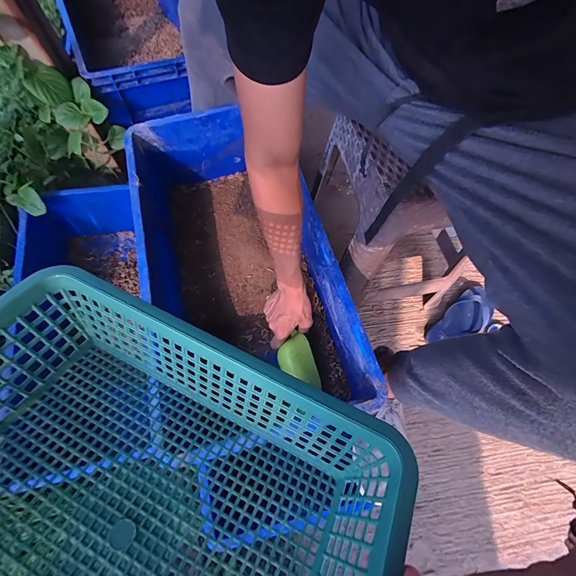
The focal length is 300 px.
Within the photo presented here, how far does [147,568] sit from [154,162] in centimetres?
71.6

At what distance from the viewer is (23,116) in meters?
0.823

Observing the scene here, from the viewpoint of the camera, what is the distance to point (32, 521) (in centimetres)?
19.0

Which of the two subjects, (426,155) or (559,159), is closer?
(559,159)

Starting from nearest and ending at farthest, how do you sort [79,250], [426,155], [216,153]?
1. [426,155]
2. [216,153]
3. [79,250]

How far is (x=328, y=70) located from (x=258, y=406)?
0.456m

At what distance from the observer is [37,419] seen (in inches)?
8.90

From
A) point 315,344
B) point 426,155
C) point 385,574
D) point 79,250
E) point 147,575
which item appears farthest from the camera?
point 79,250

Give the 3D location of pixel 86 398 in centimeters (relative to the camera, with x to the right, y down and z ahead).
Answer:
(-16.1, 8.9, 23.8)

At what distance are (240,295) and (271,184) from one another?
31.7cm

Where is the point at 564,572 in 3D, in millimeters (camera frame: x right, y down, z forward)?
(109, 112, 118)

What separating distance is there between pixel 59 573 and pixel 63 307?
0.560 ft

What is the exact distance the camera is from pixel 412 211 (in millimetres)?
475

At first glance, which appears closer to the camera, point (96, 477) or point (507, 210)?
point (96, 477)

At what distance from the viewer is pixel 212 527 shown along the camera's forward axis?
200 mm

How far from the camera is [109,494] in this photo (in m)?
0.203

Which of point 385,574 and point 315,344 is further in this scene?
point 315,344

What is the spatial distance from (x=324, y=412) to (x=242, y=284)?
1.641ft

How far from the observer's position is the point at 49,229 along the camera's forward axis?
77.9 centimetres

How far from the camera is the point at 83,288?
0.735ft

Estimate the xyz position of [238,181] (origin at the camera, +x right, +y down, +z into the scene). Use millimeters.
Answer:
(-132, -286, 801)

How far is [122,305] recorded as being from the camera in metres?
0.214

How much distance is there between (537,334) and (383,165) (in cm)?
34.7
